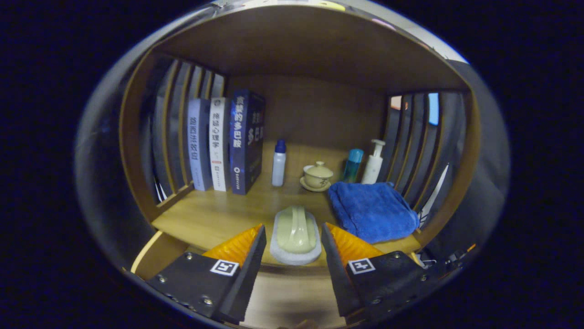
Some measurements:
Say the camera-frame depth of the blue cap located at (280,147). 0.367 metres.
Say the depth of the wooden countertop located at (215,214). 0.252 metres.
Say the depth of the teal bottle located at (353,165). 0.380 metres.
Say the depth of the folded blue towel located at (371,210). 0.240 metres.
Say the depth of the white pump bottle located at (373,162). 0.382 metres.
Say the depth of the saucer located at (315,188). 0.388 metres.
